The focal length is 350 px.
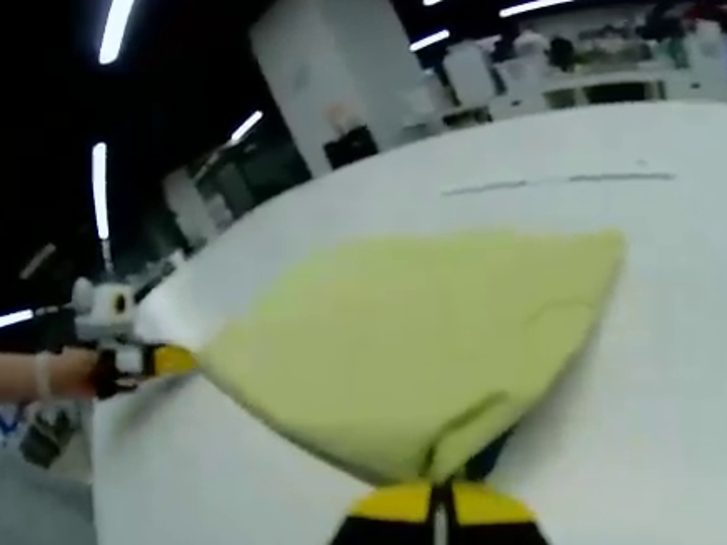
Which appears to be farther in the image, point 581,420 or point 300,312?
point 300,312

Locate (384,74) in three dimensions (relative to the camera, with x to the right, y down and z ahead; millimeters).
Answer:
(102, -1815, 2831)

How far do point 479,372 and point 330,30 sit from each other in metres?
3.171

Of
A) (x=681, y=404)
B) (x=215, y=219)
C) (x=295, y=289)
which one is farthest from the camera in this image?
(x=215, y=219)

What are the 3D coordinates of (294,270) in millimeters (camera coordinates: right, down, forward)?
(-89, -3, 445)

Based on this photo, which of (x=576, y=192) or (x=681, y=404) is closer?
(x=681, y=404)

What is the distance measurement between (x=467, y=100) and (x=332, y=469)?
2587 mm

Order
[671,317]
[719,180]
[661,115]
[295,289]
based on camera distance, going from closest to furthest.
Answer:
[671,317] → [719,180] → [295,289] → [661,115]

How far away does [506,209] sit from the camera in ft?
1.096

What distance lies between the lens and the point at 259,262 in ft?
2.051

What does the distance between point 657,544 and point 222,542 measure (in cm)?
20.7

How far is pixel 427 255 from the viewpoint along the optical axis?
0.980ft

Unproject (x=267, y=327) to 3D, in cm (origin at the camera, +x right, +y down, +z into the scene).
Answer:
(-9.6, 5.2, 33.6)

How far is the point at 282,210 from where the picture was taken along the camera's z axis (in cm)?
111.2

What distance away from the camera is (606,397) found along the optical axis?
4.35 inches

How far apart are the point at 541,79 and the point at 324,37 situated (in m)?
1.799

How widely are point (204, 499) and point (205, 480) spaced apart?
0.015 meters

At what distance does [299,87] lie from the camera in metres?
2.938

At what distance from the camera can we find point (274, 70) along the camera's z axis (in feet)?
9.862

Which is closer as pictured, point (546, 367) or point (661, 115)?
point (546, 367)

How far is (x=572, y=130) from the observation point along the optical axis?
51.7cm

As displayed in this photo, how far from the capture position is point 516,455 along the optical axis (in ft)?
0.372

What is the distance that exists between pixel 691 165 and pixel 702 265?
8.37 inches
